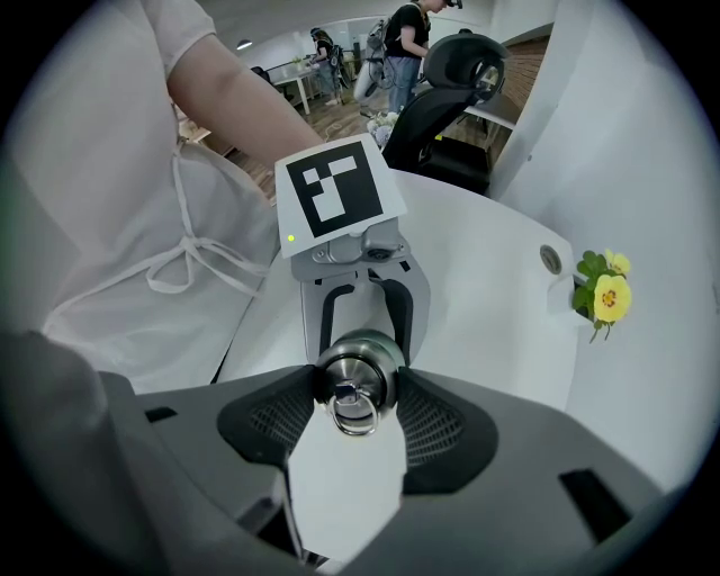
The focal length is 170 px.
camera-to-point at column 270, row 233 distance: 0.29 m
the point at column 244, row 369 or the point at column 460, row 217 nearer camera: the point at column 244, row 369
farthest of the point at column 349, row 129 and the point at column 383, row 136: the point at column 349, row 129
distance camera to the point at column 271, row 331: 0.25 m
